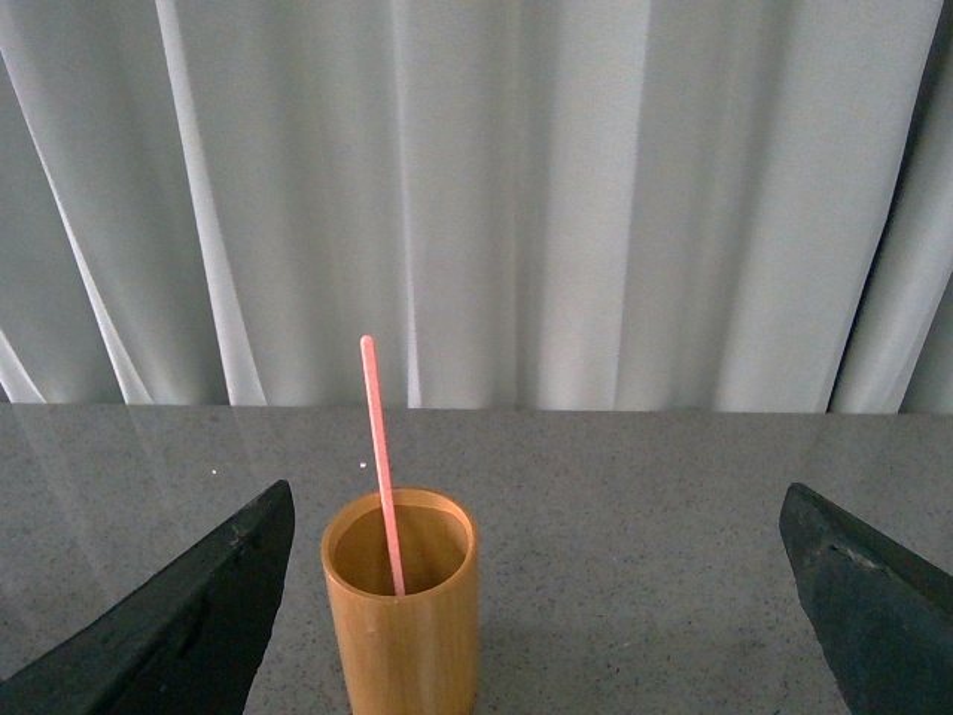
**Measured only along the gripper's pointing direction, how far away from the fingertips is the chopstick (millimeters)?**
183

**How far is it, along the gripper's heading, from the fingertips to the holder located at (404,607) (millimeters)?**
108

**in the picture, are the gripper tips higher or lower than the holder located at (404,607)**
higher

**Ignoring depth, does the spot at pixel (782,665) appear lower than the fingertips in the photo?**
yes

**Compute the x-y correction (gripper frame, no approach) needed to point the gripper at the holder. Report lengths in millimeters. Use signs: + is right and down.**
(-43, 168)

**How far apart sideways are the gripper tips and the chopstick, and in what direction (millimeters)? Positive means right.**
-61

